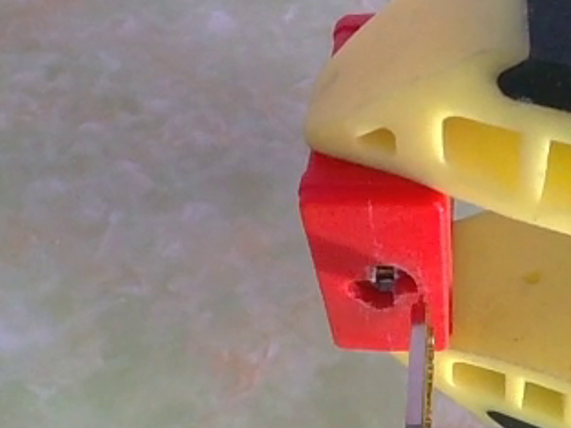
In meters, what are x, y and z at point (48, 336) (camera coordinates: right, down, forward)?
(-0.116, 0.061, 0.378)

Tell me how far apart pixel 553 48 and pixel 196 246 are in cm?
35.3

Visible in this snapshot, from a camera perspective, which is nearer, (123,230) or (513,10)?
(513,10)

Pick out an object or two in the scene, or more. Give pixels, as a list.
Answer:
- key (411, 417)

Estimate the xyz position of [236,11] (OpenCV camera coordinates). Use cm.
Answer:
(-3.2, -14.0, 51.1)

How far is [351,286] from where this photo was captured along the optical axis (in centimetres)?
11.2

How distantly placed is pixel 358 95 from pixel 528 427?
2.84 inches

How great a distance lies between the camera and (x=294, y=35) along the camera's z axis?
50.8 centimetres

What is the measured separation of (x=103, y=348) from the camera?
1.240 feet

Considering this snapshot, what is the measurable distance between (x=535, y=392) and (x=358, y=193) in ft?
0.176

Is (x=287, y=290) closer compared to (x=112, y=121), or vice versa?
(x=287, y=290)

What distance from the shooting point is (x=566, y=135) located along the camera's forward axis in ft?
0.247

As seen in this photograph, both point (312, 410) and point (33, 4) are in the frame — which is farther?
point (33, 4)

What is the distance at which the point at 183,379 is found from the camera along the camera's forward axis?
1.230ft

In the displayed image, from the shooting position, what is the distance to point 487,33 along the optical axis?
78 mm

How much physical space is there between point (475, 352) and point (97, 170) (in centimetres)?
34.5

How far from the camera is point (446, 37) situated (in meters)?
0.083

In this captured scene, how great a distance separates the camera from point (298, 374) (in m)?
0.384
